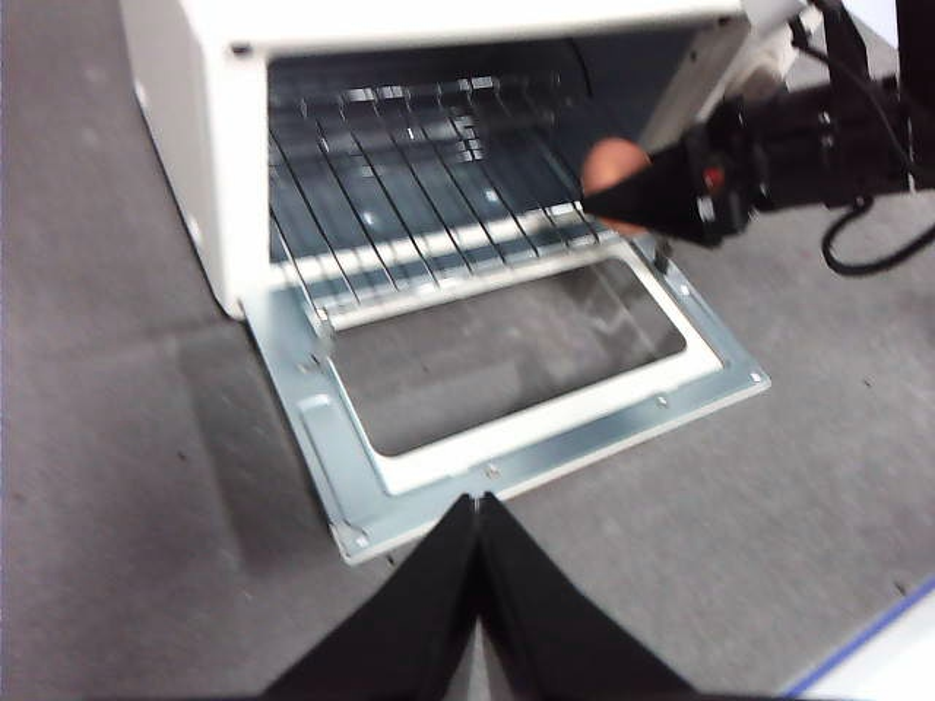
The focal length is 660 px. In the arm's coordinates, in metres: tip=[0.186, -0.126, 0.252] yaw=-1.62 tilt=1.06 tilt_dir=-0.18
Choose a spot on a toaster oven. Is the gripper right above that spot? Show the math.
Toaster oven: pixel (520, 305)
Spot straight below the gripper: below the picture
Offset right in the picture ≈ 0.080 m
Offset up in the picture ≈ 0.270 m
Picture right, in the arm's axes = (cos(yaw), sin(yaw)) = (cos(-1.62), sin(-1.62)) = (-0.049, -0.999)
Picture up, in the arm's axes = (-sin(yaw), cos(yaw)) = (0.999, -0.049)
Move = offset right × picture right + offset up × picture up = 0.080 × (-0.049, -0.999) + 0.270 × (0.999, -0.049) = (0.266, -0.093) m
New position = tip + move = (0.186, -0.126) + (0.266, -0.093) = (0.452, -0.219) m
Distance to move = √(0.266² + (-0.093)²) = 0.282 m
Lined up (within 0.02 m)? 0.282 ≥ 0.02, so no
